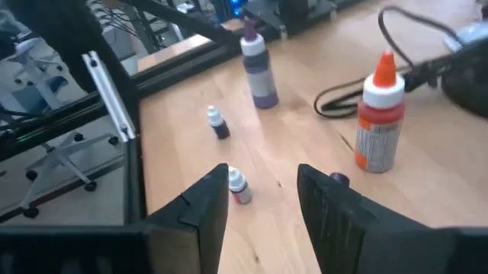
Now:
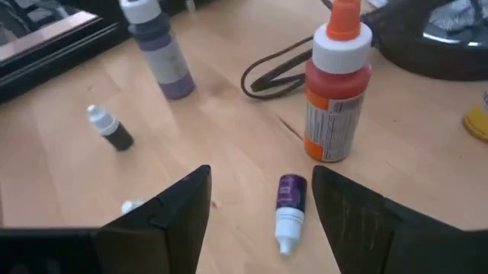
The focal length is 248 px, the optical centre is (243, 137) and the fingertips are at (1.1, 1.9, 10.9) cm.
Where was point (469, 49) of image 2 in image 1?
out of view
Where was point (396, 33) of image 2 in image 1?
[457, 77]
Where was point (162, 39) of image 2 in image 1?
[262, 67]
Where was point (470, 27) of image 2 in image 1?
out of view
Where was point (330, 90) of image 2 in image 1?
[372, 117]
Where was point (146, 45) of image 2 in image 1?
[250, 69]
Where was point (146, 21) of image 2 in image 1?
[254, 55]
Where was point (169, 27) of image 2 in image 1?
[269, 59]
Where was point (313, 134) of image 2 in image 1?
[359, 148]
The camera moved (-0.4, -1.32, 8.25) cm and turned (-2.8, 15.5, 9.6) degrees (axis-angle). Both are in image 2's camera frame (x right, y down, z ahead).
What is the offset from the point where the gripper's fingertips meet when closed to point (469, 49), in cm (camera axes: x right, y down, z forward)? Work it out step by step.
Same point in image 1: out of view, so can't triangulate
Depth by eye ≈ 19.3 cm
Right of the camera ≈ 17.8 cm
Down from the camera ≈ -7.0 cm
Offset = (right, down, depth) − fingertips = (17.8, -7.0, 19.3) − (1.1, 1.9, 10.9) = (16.7, -8.9, 8.4) cm
Would closing now pinch that exact spot? no
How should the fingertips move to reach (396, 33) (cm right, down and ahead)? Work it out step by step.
Same point in image 1: (457, 77)
Lens distortion: small
With the camera's turn undone = (457, 77) rotated by (2.8, -15.5, -9.6) degrees = (351, 50)
Disparity in x = 351 − 396 = -45 px
Pixels from centre = 351 − 243 = 108 px
Depth = (focal length × move right − pixels from centre × move ahead) ÷ disparity = (248 × (-0.4) − 108 × 8.25) ÷ (-45) = (-99.2 − 891) ÷ (-45) = -990.2 ÷ (-45) = 22.0 cm
Right of the camera ≈ 13.8 cm
Down from the camera ≈ -9.4 cm
Offset = (right, down, depth) − fingertips = (13.8, -9.4, 22.0) − (1.1, 1.9, 10.9) = (12.7, -11.3, 11.1) cm
Would closing now pinch that exact spot? no
